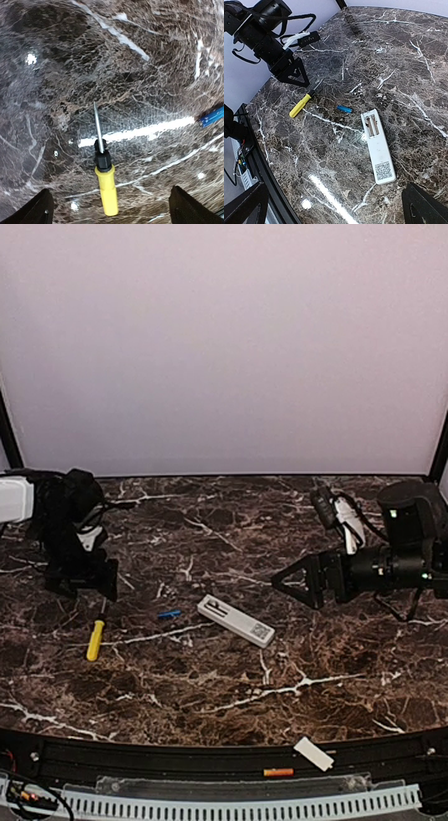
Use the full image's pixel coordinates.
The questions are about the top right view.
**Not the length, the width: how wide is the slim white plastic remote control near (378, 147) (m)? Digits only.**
0.036

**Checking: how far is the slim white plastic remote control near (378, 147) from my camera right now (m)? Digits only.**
0.280

